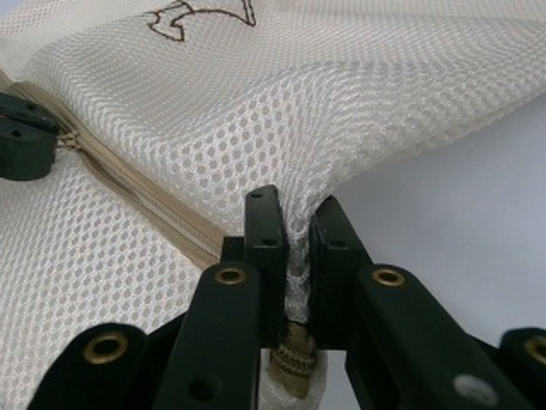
Camera distance of the surface at column 87, row 46?
Its depth is about 19.7cm.
distance from camera to the surface at column 207, row 142?
12.2cm, roughly.
Tell me the distance from the viewpoint to the surface at column 101, row 298.
The depth is 12.2cm.
Distance between the surface at column 185, row 77 and the surface at column 101, row 298 please
About 12.8cm.
How much distance separates the camera from the surface at column 185, row 77?
The surface at column 185, row 77 sits about 20.0cm away.
For the surface at column 306, row 106 and the surface at column 497, row 318, which is farther from the camera?
Farther: the surface at column 497, row 318
What depth does the camera see the surface at column 229, row 163 at?
Its depth is about 11.9cm.
